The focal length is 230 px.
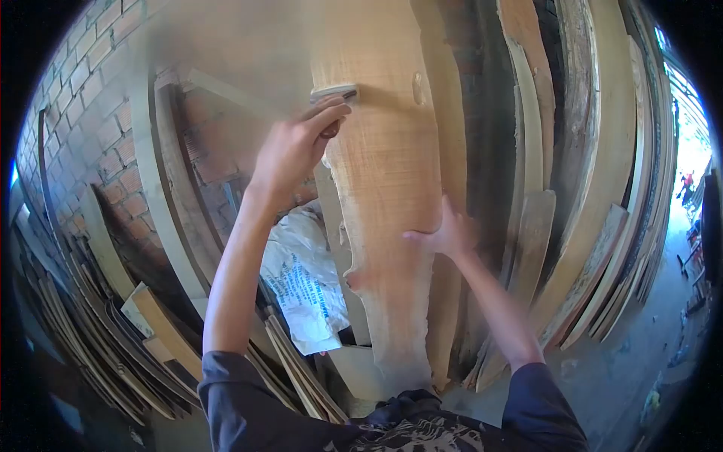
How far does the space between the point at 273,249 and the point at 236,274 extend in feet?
2.26

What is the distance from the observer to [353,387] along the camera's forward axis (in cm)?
114.8

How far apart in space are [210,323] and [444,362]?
0.99m

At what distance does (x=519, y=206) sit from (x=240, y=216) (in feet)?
2.11

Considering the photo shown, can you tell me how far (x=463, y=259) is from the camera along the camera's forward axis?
17.30 inches

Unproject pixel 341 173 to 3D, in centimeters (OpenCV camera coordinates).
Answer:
(-4.8, -10.4, 42.4)

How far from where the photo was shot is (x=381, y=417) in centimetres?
47.4

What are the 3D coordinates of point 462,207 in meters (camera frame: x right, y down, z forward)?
(0.231, -0.054, 0.527)

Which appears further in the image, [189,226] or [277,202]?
[189,226]

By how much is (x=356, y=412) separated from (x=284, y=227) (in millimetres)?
1268

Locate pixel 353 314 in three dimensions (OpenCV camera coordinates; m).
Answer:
(-0.051, 0.312, 0.812)

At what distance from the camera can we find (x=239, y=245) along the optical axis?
0.24 m

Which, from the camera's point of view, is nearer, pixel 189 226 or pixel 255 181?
pixel 255 181

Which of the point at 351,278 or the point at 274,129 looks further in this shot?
the point at 351,278

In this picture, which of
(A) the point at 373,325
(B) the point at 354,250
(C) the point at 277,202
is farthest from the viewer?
(A) the point at 373,325

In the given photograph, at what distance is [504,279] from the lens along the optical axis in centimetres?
66.6

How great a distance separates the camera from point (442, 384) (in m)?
1.03

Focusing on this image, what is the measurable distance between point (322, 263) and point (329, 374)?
90.1cm

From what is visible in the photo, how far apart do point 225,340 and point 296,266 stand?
2.365 feet

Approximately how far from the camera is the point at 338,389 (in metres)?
1.23

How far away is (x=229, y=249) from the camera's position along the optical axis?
0.25 m

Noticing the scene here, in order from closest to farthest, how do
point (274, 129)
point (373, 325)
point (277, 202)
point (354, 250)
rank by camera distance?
point (274, 129), point (277, 202), point (354, 250), point (373, 325)

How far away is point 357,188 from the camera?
0.44 metres
